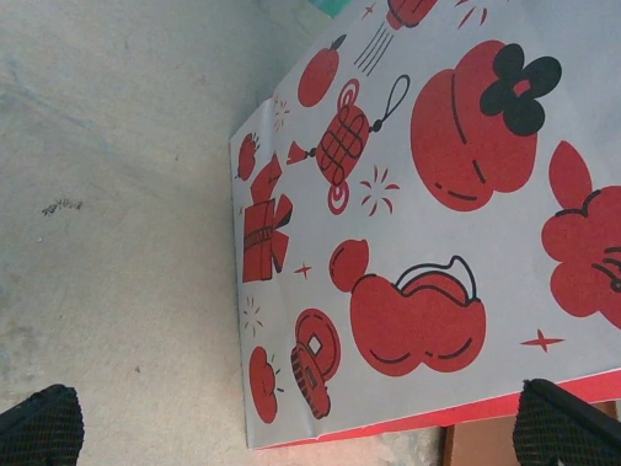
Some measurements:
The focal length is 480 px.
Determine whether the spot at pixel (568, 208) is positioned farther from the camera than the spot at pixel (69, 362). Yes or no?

no

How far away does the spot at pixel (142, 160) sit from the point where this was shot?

Estimated at 12 inches.

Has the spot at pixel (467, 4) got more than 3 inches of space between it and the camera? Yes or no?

yes

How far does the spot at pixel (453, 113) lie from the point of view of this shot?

Roughly 7 inches from the viewpoint.

